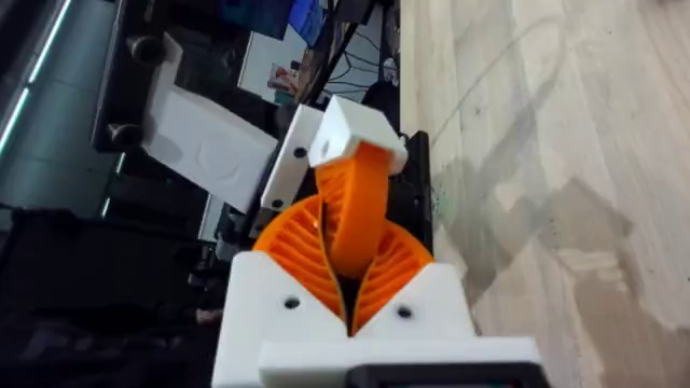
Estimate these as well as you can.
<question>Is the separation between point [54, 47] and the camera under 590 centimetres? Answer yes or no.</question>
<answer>yes</answer>
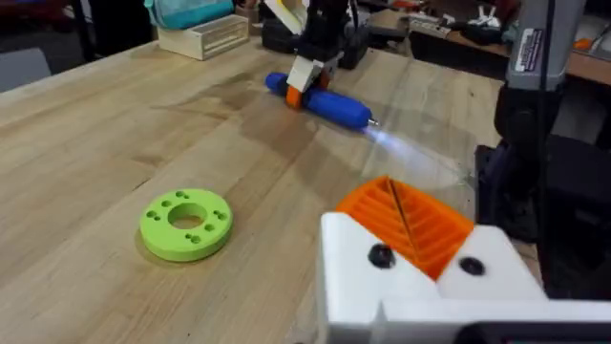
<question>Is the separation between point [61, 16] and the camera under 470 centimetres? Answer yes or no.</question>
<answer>yes</answer>
